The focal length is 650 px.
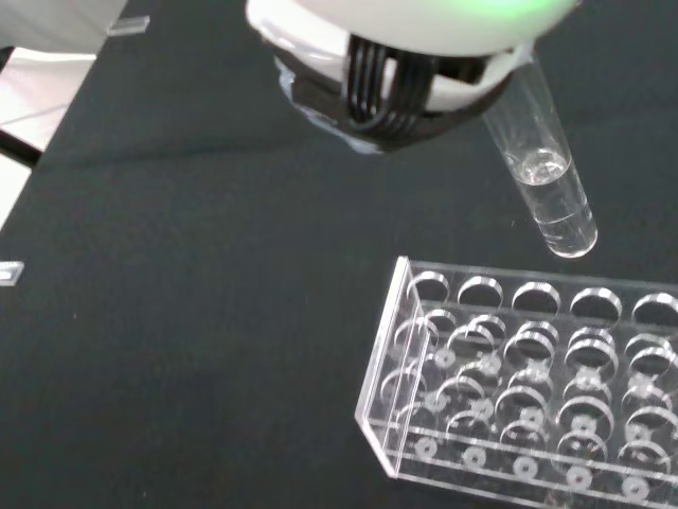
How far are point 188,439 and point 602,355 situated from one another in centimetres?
22.6

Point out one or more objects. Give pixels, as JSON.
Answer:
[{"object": "test tube", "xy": [543, 175]}]

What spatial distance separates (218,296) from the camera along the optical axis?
0.416 m

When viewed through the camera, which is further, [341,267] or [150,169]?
[150,169]

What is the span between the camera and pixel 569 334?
13.40 inches

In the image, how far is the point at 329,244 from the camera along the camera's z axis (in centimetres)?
41.9

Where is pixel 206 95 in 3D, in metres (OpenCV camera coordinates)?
(-0.113, -0.133, 0.541)

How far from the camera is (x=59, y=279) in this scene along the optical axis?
459mm

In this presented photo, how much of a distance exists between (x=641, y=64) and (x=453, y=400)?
276mm

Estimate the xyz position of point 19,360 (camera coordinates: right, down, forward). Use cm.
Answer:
(-21.0, 6.8, 42.6)

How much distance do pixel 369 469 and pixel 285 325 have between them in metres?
0.103

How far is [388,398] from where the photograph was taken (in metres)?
0.292

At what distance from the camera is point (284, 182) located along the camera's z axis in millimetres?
461

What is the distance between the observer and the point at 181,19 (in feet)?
2.033

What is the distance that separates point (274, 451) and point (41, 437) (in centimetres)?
14.8

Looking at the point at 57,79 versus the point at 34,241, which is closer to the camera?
the point at 34,241

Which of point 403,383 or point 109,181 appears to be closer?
point 403,383

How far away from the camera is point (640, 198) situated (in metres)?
0.382
